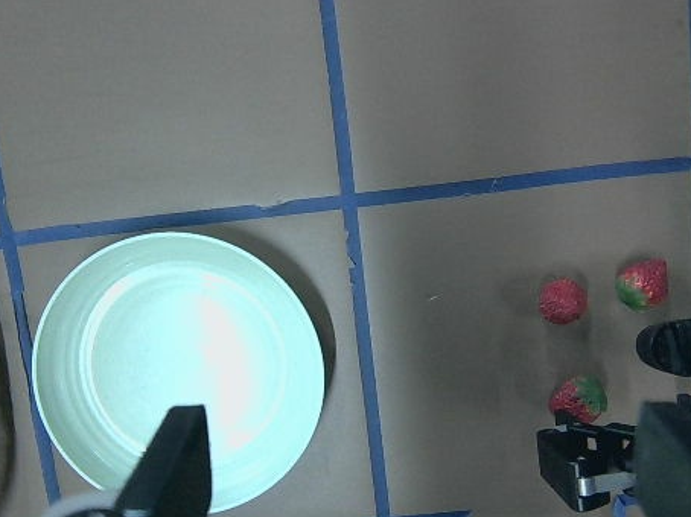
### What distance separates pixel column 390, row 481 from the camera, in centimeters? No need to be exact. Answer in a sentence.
The camera sees pixel column 390, row 481 at a depth of 51 centimeters.

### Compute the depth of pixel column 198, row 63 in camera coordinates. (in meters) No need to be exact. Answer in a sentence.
In this image, the depth of pixel column 198, row 63 is roughly 0.47 meters.

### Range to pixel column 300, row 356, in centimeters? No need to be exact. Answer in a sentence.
In camera coordinates, pixel column 300, row 356 has a depth of 49 centimeters.

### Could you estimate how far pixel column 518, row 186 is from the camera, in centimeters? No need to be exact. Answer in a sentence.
From the lens, pixel column 518, row 186 is about 48 centimeters away.

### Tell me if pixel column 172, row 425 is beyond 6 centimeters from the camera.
yes

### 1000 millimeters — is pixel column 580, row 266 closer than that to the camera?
yes

